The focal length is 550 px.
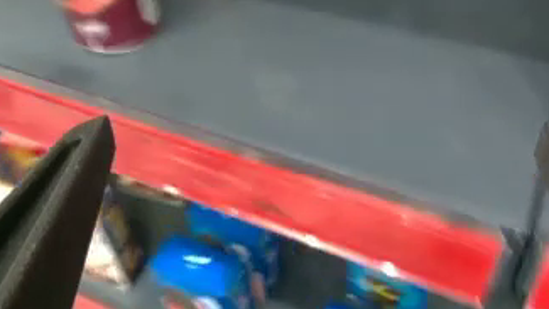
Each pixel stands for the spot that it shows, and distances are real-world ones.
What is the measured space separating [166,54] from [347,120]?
141 millimetres

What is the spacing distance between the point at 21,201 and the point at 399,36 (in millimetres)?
321

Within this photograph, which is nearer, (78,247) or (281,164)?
(78,247)

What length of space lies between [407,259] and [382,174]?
4.7 cm

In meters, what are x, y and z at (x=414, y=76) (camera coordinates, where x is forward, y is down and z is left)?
(0.348, -0.049, -0.089)

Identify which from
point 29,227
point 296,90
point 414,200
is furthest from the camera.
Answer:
point 296,90

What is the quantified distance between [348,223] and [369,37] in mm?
141

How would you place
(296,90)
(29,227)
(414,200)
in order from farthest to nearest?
(296,90) → (414,200) → (29,227)

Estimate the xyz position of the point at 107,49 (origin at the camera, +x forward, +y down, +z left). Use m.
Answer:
(0.394, -0.074, 0.118)

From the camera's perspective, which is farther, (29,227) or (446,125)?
(446,125)

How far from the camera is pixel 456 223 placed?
11.00 inches

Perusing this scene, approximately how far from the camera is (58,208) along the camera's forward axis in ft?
0.311

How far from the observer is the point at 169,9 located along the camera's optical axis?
0.425 meters

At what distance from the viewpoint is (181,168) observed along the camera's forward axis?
13.69 inches

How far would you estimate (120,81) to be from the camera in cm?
37.4

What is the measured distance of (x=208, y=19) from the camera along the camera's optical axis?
411 millimetres

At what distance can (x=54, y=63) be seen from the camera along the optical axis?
0.392 meters

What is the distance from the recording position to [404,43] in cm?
37.0

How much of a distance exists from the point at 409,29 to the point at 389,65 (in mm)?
40

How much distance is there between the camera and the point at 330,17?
15.62 inches

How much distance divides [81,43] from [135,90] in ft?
0.221

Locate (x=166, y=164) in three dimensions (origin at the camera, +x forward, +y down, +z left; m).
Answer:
(0.353, 0.006, 0.068)

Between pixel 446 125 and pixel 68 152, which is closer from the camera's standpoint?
pixel 68 152
